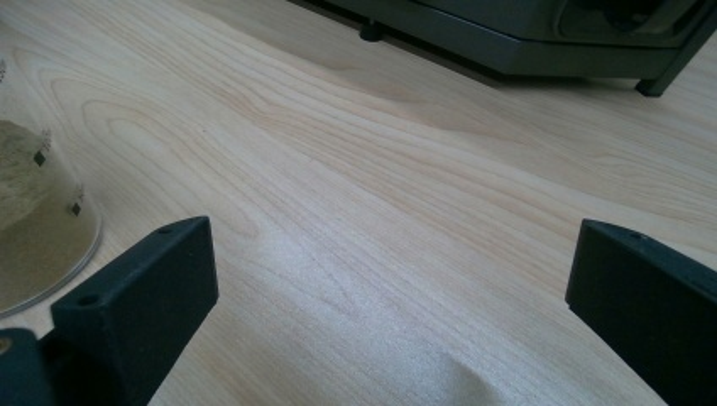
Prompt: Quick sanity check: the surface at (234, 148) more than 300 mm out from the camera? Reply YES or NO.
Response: NO

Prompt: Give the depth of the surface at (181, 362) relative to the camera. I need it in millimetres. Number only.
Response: 118

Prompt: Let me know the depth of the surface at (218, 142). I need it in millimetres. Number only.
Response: 194

